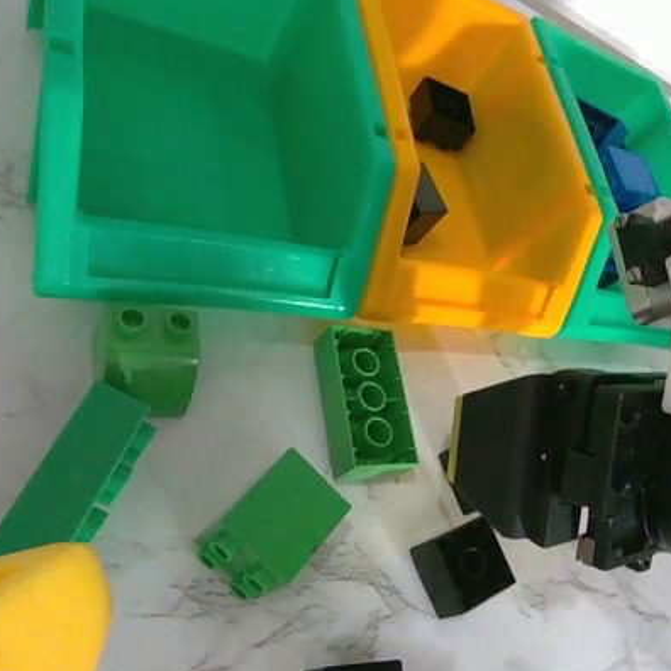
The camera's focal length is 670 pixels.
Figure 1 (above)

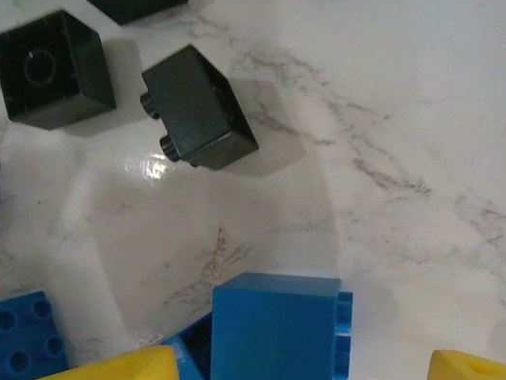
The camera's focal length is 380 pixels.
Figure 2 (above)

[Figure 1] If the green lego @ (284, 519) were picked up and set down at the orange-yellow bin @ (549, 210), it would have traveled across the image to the right.
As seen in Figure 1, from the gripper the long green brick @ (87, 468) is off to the left.
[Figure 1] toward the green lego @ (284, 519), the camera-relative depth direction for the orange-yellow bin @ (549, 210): closer
